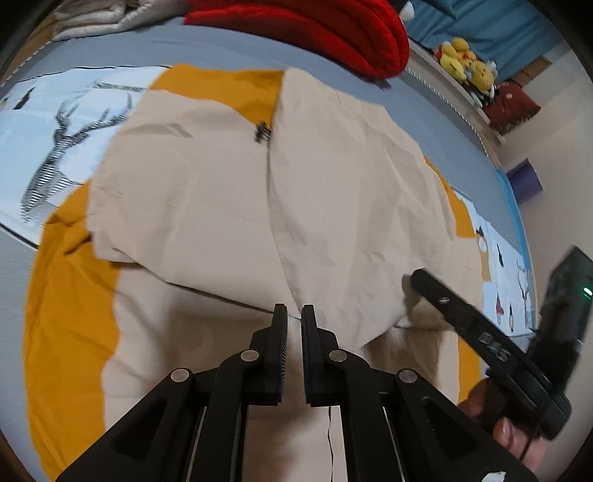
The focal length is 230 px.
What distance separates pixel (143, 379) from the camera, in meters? It's 0.122 meters away.
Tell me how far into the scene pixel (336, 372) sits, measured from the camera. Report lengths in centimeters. Looks like 7.1 centimeters.
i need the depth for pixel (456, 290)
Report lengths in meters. The camera is 0.257 meters from pixel (456, 290).
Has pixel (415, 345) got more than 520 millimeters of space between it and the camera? no
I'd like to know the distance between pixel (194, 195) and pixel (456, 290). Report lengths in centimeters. ~33.5 centimeters
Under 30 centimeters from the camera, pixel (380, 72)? no
